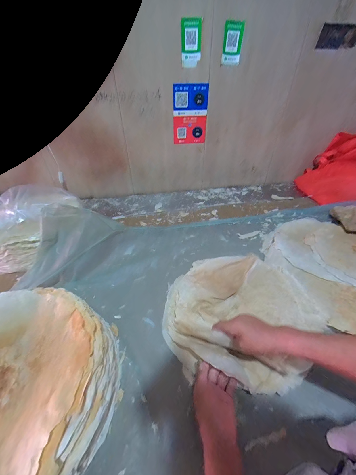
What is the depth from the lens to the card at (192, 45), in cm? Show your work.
Opposite edges: (191, 17), (191, 68)
Actual span parallel to the image plane ≈ 20.1 cm
Span in pixels = 68 − 17 = 51 px
Focal length ≈ 200 px
Depth = focal length × actual span ÷ span in pixels = 200 × 20.1 ÷ 51 = 78.8 cm
